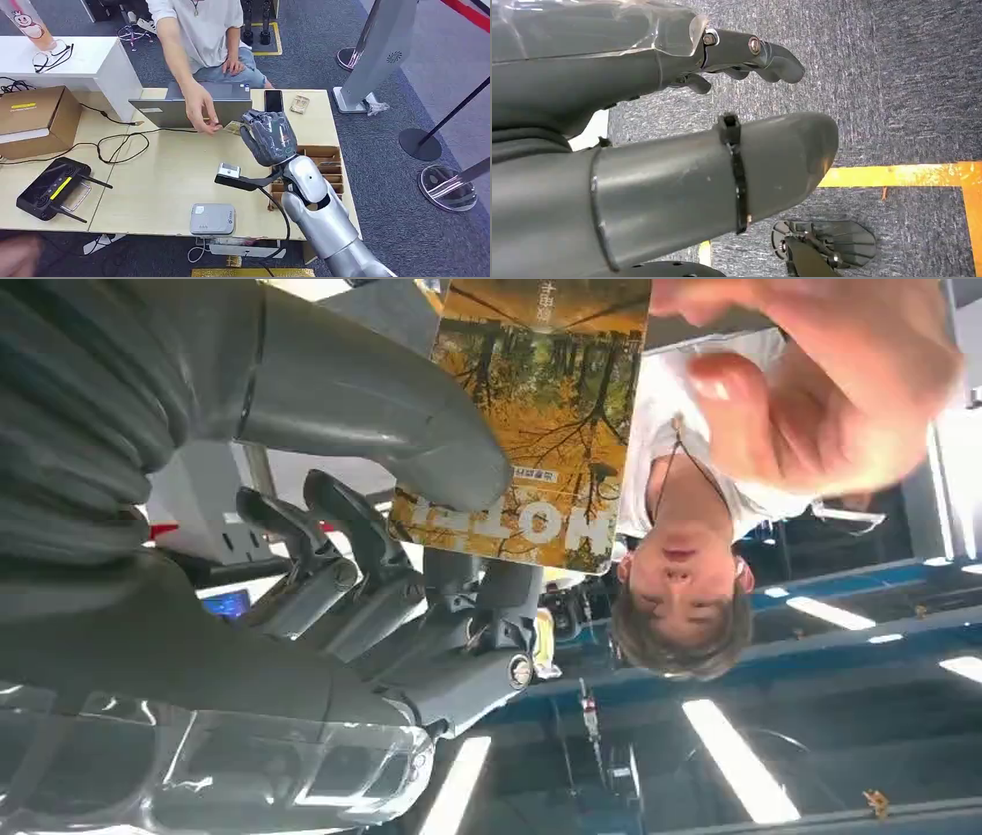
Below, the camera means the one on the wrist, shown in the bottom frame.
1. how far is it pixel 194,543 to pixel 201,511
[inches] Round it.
Around 3 in
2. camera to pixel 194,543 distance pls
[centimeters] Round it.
Around 126 cm
